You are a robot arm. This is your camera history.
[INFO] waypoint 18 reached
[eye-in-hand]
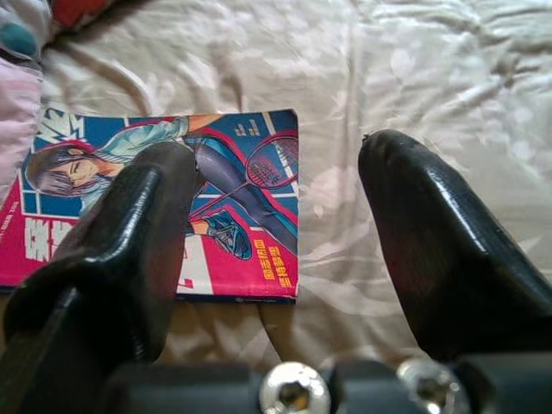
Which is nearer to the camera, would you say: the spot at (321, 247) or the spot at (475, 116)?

the spot at (321, 247)

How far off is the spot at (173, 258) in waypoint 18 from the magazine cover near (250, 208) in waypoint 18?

6.3 inches

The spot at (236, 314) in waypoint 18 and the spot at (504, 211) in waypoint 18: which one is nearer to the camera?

the spot at (236, 314) in waypoint 18

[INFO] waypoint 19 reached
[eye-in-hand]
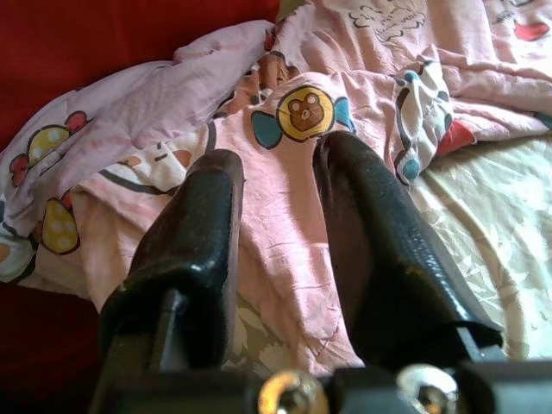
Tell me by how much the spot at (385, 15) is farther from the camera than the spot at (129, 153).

8.8 inches

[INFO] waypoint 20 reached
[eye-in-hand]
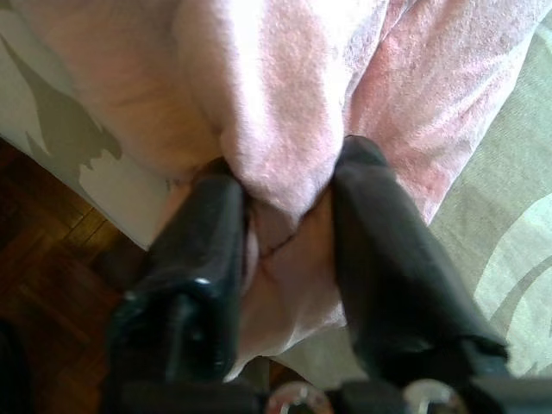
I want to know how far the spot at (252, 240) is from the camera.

3.2 inches

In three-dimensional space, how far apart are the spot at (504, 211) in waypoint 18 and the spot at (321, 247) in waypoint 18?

5.5 inches

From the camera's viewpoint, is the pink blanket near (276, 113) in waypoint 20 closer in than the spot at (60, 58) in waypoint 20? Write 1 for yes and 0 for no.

1

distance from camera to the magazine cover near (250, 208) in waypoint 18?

9.3 inches

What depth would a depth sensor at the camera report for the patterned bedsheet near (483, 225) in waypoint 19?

16.3 inches

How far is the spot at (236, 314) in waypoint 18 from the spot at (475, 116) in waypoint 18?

10.6 inches

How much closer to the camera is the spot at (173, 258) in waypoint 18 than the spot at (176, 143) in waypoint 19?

13.7 inches

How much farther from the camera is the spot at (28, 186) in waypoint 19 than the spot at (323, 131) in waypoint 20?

15.0 inches

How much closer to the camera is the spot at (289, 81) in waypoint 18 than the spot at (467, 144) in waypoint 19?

5.2 inches

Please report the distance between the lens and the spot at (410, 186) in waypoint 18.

2.8 inches

